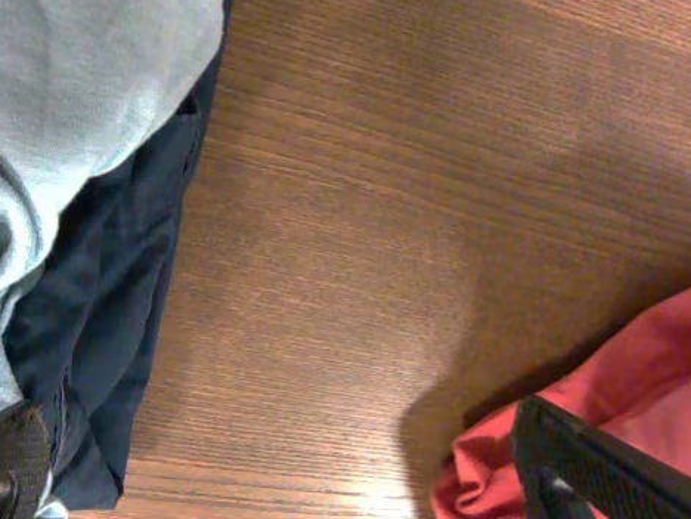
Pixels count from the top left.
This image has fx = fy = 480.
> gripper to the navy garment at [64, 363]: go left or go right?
left
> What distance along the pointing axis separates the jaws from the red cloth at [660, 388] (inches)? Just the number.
3.9
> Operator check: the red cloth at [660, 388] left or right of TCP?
right
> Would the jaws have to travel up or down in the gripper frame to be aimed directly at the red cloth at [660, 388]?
down
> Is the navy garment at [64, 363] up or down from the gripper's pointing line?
down
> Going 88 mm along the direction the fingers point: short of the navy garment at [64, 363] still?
no
